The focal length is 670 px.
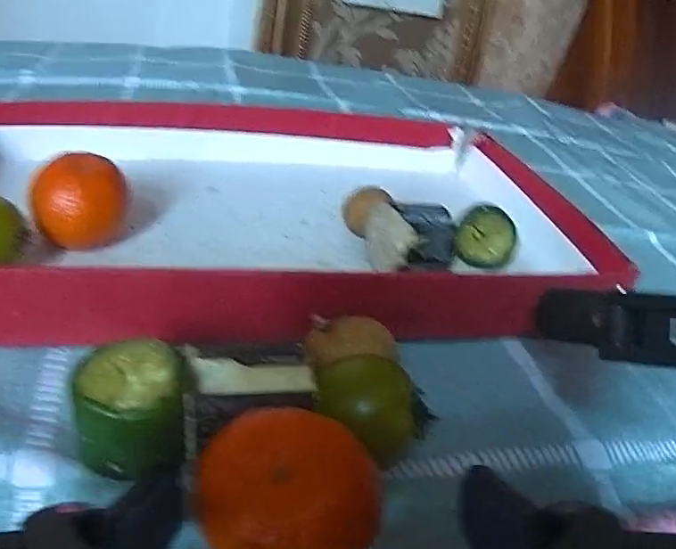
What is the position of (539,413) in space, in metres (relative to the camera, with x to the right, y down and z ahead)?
(0.074, 0.050, 0.231)

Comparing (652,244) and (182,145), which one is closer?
(182,145)

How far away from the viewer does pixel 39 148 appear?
343 millimetres

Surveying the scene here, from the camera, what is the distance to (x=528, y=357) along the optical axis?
26.3 centimetres

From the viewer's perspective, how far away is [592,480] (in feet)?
0.666

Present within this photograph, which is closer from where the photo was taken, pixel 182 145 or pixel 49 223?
pixel 49 223

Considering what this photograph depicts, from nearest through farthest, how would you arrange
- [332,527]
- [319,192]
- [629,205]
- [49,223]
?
[332,527]
[49,223]
[319,192]
[629,205]

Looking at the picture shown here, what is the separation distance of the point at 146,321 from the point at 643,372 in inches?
8.18

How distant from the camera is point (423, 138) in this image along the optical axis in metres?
0.419

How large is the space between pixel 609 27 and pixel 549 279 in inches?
40.66

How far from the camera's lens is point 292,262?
0.293m

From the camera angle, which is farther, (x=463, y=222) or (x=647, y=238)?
(x=647, y=238)

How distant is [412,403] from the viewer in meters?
0.186

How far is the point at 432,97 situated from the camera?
657 mm

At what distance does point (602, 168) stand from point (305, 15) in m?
0.518

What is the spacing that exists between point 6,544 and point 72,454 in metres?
0.094

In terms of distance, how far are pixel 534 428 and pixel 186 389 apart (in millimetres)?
126

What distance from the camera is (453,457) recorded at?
0.203 metres

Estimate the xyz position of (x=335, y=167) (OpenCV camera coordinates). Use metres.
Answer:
(-0.001, -0.066, 0.402)

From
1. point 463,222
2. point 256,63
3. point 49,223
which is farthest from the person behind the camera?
point 256,63

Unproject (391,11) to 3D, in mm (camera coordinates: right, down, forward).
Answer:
(83, -404, 961)

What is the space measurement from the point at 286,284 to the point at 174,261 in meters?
0.076

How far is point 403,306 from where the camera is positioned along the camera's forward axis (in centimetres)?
24.1
